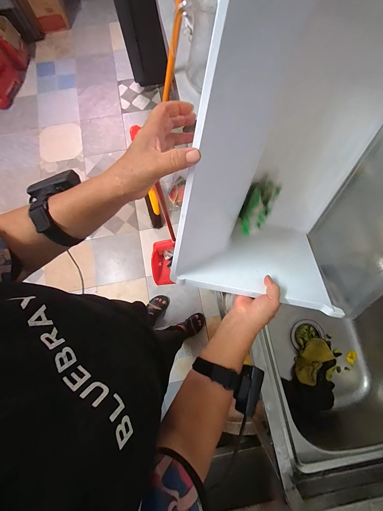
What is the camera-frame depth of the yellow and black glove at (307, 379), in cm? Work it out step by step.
Edge pixels: (307, 326), (295, 420)
Physical size across the view ≈ 29.2 cm
Size in pixels = √((307 - 295)² + (420 - 326)²) = 95 px
Focal length ≈ 210 px
Depth = focal length × physical size / size in pixels = 210 × 29.2 / 95 = 64.5 cm
